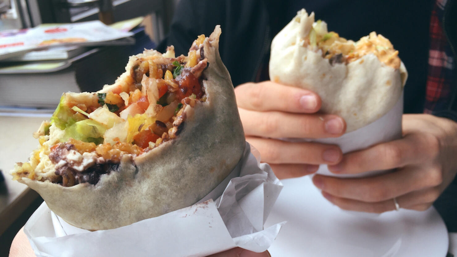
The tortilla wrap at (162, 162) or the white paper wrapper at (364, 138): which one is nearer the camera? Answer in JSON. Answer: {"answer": "tortilla wrap"}
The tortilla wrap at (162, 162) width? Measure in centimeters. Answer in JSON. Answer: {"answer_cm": 8.0}
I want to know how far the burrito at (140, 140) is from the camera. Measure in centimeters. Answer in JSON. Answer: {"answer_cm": 16.5}
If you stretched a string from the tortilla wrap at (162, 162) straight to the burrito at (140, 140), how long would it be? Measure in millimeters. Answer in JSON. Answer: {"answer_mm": 16}
